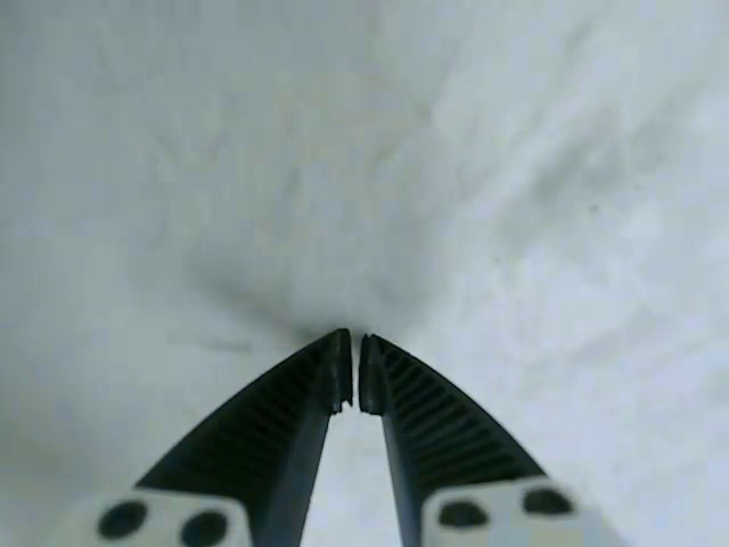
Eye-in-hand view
> Say how much deeper the point at (25, 91) sits than the point at (154, 495).
2.5 centimetres.
> At what distance from the camera does the point at (147, 161) appear?
10.6 centimetres.
> What depth would a depth sensor at the camera report for the point at (417, 464)?
8.5 centimetres.
> Does the gap between the lens and the point at (410, 460) exceed 3 centimetres?
Yes.
> distance from camera to the point at (30, 418)?
12.9 centimetres.
> Say the depth of the point at (567, 334).
12.0 centimetres.
> Find the real distance, not the image one, between the point at (147, 161) and the point at (30, 418).
7.5 centimetres.
